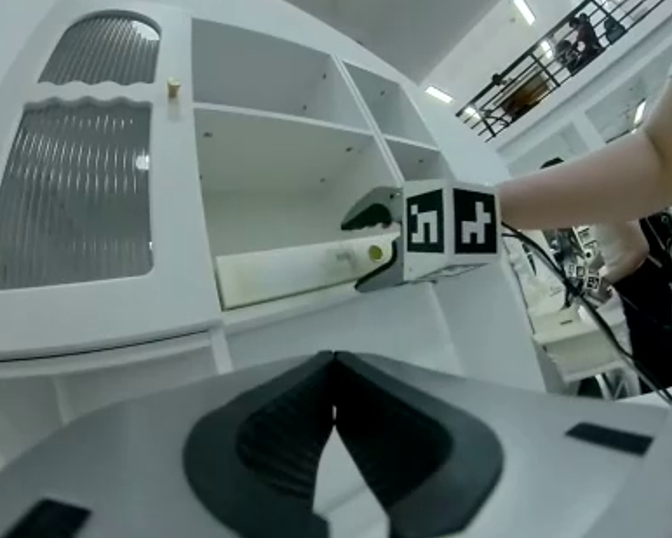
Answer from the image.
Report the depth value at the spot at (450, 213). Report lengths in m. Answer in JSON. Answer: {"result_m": 0.204}
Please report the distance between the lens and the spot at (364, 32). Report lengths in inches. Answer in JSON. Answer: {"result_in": 140.7}
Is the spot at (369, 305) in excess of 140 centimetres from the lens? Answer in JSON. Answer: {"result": false}
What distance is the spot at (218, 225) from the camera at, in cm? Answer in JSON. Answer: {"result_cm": 52.5}
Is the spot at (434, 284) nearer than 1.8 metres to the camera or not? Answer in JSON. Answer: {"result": true}
